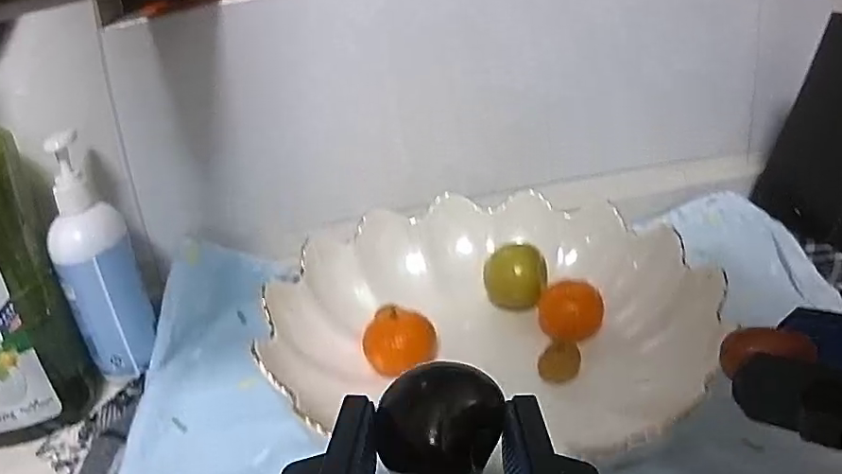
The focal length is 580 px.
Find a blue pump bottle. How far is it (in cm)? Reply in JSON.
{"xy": [99, 272], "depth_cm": 34.0}
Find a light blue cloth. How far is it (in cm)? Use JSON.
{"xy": [219, 377], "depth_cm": 38.7}
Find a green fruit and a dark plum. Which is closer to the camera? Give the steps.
Green fruit: at (514, 274), depth: about 41.2 cm
Dark plum: at (439, 429), depth: about 11.2 cm
Compare the depths: 11.2 < 41.2
Answer: dark plum
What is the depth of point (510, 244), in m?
0.42
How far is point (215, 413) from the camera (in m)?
0.36
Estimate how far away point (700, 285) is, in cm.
34.6
